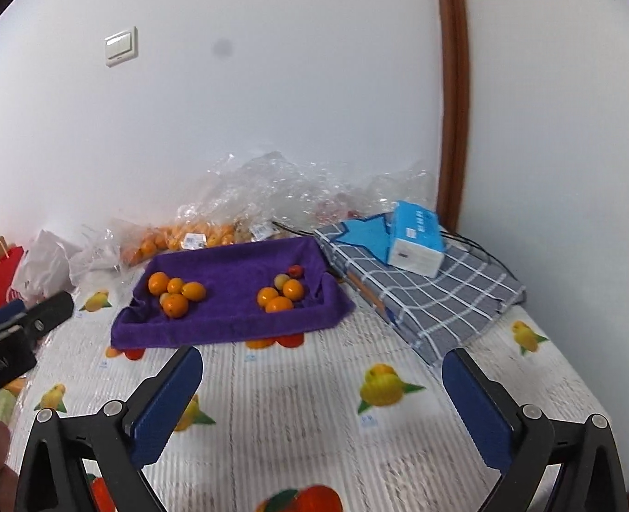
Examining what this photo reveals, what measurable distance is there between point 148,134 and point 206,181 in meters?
0.20

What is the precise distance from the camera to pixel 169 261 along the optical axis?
0.52m

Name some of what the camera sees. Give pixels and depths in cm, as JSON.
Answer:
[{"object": "blue tissue box", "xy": [414, 240], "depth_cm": 43.9}, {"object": "small red fruit", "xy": [295, 270], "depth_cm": 48.3}, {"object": "purple towel-lined tray", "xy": [225, 327], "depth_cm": 36.7}, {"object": "folded checked cloth", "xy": [433, 295], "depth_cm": 41.3}]

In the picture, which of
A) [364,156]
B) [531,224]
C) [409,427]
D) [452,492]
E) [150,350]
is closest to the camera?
[452,492]

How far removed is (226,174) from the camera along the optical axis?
24.66 inches

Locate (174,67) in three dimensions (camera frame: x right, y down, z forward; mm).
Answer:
(-322, -434, 487)

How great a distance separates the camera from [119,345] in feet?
1.15

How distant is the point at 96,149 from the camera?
53.3 centimetres

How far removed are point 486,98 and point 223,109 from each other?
1.993 ft

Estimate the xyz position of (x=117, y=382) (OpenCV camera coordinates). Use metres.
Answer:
(-0.284, 0.175, 0.304)

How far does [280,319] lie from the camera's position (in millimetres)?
375

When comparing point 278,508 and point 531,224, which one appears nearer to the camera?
point 278,508

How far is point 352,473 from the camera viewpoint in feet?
0.71

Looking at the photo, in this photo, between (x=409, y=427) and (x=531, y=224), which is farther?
(x=531, y=224)

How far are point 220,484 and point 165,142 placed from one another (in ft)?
2.20

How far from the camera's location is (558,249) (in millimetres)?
390

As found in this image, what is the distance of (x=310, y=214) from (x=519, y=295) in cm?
45.6

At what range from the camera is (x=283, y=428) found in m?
0.26
